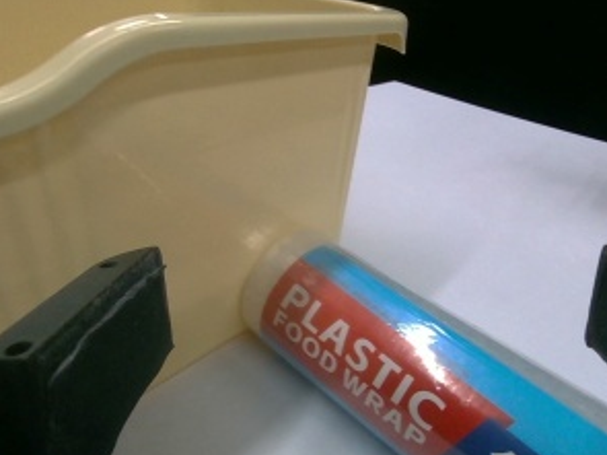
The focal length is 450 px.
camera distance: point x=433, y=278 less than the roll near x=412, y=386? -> No
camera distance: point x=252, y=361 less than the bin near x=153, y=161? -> No
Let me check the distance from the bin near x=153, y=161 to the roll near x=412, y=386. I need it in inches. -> It's about 4.7 inches.
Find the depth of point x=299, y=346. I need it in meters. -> Somewhere near 0.192 meters.
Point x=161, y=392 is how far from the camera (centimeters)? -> Roughly 19.9 centimeters.
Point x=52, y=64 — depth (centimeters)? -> 11.1 centimeters from the camera.
